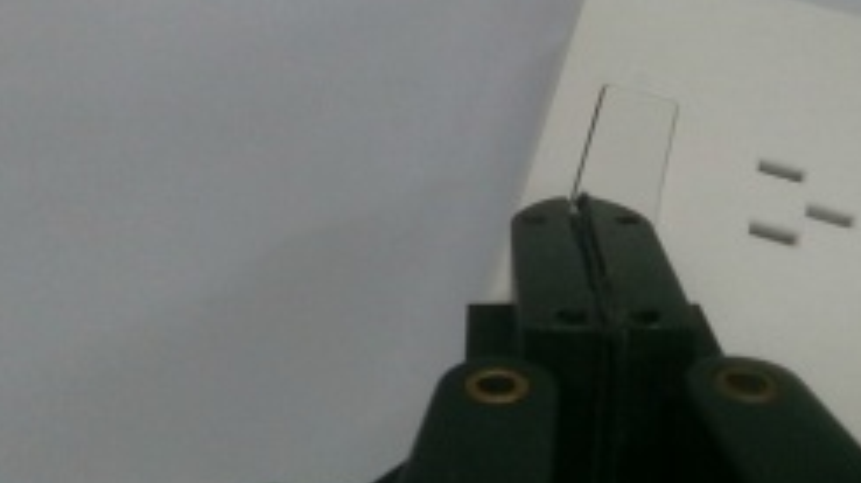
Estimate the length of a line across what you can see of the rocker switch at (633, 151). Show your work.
Actual size ~ 1.4 cm
Edge pixels: (588, 140), (666, 160)
Size in the image = sqrt((666 - 588)**2 + (160 - 140)**2) = 81 px
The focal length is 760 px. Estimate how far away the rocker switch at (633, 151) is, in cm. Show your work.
Distance from the camera = focal length * actual size / size in the image = 760 * 1.4 / 81 = 13.1 cm
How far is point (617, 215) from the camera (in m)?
0.102
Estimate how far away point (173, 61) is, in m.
0.167
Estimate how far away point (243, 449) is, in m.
0.129
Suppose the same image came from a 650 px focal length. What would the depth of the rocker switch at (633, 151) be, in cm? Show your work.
Distance from the camera = focal length * actual size / size in the image = 650 * 1.4 / 81 = 11.2 cm
